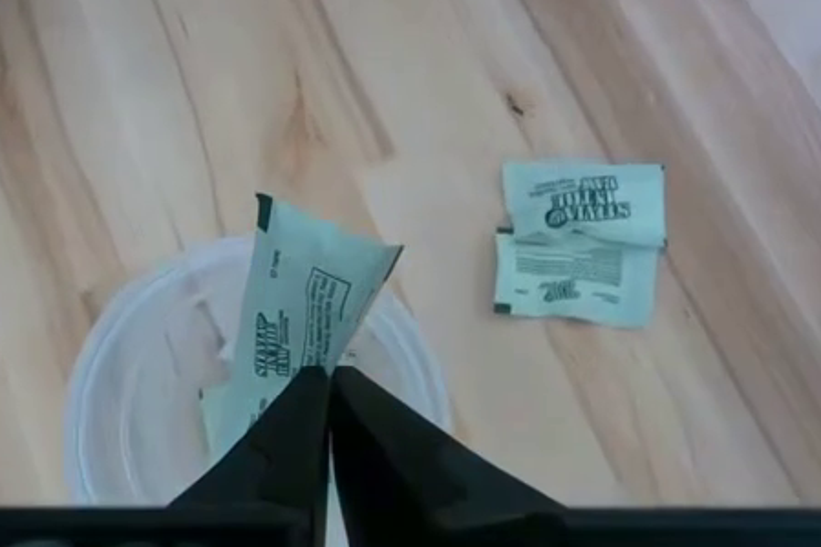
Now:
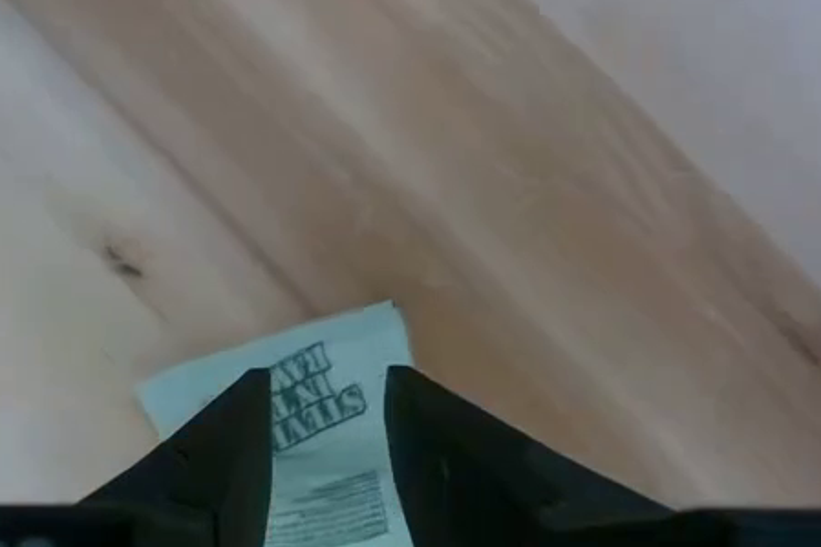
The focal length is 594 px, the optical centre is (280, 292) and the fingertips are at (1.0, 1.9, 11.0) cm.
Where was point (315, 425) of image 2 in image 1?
[599, 216]
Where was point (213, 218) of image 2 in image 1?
[572, 97]
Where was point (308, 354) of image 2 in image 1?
[605, 179]
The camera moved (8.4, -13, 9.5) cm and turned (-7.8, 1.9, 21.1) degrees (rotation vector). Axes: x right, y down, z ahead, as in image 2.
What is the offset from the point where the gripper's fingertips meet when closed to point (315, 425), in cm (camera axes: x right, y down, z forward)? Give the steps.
Same point in image 1: (599, 216)
Lens distortion: small
With the camera's turn undone = (599, 216) rotated by (7.8, -1.9, -21.1) degrees = (522, 25)
Shift in y = 25 − 425 = -400 px
Pixels from centre = 25 − 292 = -267 px
Depth = (focal length × move down − pixels from centre × move ahead) / shift = (594 × (-13) − (-267) × 9.5) / (-400) = (-7722 − (-2536.5)) / (-400) = -5185.5 / (-400) = 13.0 cm
Right of the camera = (x − centre x) × depth / focal length = (315 − 280) × 13.0 / 594 = 0.8 cm
Down from the camera = (y − centre y) × depth / focal length = (425 − 292) × 13.0 / 594 = 2.9 cm
From the fingertips = (right, down, depth) − fingertips = (0.8, 2.9, 13.0) − (1.0, 1.9, 11.0) = (-0.2, 1.0, 2.0) cm
Would the fingertips close on that exact spot? maybe
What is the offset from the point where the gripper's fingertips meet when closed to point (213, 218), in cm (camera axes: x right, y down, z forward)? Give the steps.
Same point in image 1: (572, 97)
Lens distortion: small
With the camera's turn undone = (572, 97) rotated by (7.8, -1.9, -21.1) degrees = (458, -88)
Shift in y = -88 − 218 = -306 px
Pixels from centre = -88 − 292 = -380 px
Depth = (focal length × move down − pixels from centre × move ahead) / shift = (594 × (-13) − (-380) × 9.5) / (-306) = (-7722 − (-3610)) / (-306) = -4112 / (-306) = 13.4 cm
Right of the camera = (x − centre x) × depth / focal length = (213 − 280) × 13.4 / 594 = -1.5 cm
Down from the camera = (y − centre y) × depth / focal length = (218 − 292) × 13.4 / 594 = -1.7 cm
From the fingertips = (right, down, depth) − fingertips = (-1.5, -1.7, 13.4) − (1.0, 1.9, 11.0) = (-2.5, -3.6, 2.4) cm
Would the fingertips close on that exact spot? no
